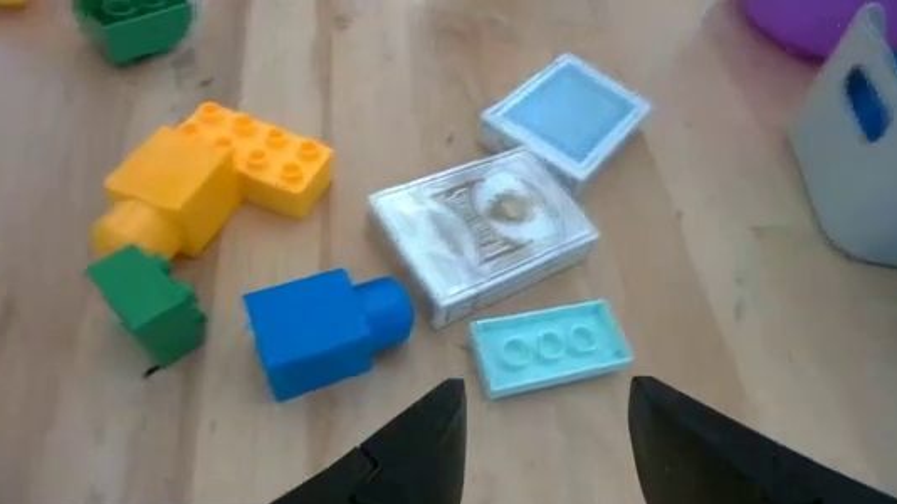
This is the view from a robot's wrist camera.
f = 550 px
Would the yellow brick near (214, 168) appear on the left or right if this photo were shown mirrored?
right
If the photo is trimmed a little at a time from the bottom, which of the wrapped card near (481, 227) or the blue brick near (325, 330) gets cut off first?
the blue brick
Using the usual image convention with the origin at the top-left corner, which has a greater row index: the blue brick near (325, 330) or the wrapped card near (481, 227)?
the blue brick
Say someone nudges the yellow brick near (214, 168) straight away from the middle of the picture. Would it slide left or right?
left
